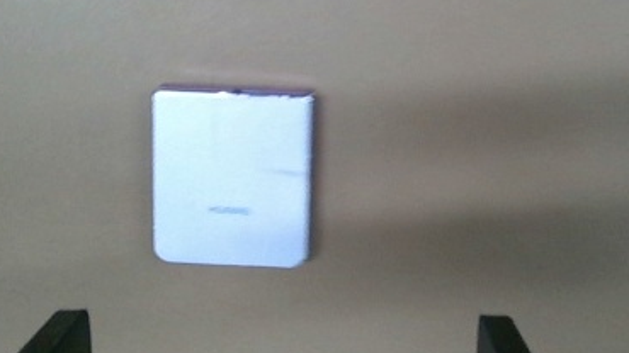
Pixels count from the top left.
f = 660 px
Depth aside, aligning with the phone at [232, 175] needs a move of 0.037 meters to the left and 0.002 meters up.
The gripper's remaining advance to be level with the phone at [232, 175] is 0.156 meters.
